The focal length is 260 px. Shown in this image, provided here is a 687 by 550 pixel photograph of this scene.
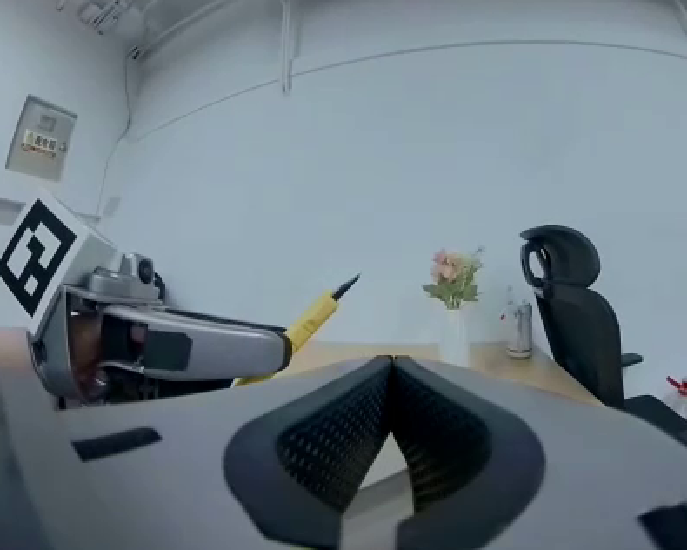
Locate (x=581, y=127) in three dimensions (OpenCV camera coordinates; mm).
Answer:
(1006, -609, 716)

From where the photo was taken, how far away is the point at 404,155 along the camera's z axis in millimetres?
1020

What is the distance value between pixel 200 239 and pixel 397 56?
4.731 ft

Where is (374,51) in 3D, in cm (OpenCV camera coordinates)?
(11.3, -113.9, 105.1)

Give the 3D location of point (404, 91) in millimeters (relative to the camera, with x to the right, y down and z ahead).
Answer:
(254, -845, 1004)

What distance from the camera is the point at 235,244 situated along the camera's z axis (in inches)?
53.24

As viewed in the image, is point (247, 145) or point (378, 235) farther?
point (247, 145)

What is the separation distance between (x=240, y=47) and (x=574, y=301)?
7.233 feet

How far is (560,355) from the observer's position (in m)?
0.667

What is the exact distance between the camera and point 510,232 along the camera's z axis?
34.49 inches

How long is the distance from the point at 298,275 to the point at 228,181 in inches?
26.74

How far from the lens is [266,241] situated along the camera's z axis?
1277 mm

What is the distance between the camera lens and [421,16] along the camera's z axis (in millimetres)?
948

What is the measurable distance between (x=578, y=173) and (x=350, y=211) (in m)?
1.001

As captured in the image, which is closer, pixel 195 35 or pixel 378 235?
pixel 378 235

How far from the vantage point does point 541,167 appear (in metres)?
0.807

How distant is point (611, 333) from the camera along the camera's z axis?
335mm

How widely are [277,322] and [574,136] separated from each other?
1.594m

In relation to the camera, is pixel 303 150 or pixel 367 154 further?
pixel 303 150

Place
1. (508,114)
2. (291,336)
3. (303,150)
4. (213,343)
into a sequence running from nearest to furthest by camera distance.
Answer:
(213,343), (291,336), (508,114), (303,150)

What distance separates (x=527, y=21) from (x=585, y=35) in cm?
32.8

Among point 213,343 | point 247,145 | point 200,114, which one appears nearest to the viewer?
point 213,343

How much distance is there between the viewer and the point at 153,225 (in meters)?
1.633
